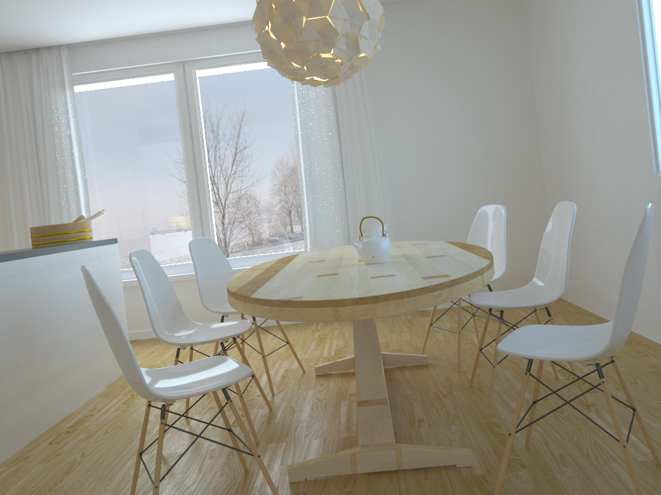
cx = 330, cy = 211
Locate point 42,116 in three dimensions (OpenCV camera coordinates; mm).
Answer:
(-2588, -856, 5130)

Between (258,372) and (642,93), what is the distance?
2.77 metres

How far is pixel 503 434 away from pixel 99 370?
255 cm

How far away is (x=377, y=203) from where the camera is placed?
499cm

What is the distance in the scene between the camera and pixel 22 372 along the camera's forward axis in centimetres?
285

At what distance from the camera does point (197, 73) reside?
521cm

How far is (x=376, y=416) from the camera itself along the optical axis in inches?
84.0

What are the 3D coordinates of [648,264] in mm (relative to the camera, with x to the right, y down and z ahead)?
(1847, 309, 3319)

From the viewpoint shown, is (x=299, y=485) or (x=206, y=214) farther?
(x=206, y=214)

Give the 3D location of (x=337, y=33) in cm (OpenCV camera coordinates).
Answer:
(3, -78, 251)

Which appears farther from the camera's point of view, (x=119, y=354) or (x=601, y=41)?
(x=601, y=41)

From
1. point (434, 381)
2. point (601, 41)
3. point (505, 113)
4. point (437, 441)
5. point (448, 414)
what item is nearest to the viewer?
point (437, 441)

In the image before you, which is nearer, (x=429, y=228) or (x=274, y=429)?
(x=274, y=429)

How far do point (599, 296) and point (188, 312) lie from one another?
11.1 ft

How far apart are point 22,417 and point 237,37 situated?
3512 millimetres

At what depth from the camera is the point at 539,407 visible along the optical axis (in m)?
2.56

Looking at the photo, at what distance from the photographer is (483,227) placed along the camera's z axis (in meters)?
3.63

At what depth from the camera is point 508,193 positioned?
500 cm

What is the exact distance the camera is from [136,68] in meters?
5.20

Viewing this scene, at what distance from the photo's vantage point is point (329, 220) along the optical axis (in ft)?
16.3

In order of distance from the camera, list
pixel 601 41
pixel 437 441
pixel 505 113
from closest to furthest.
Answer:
pixel 437 441 < pixel 601 41 < pixel 505 113

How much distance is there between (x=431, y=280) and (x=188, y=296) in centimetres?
371

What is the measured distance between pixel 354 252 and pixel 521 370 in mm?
1111
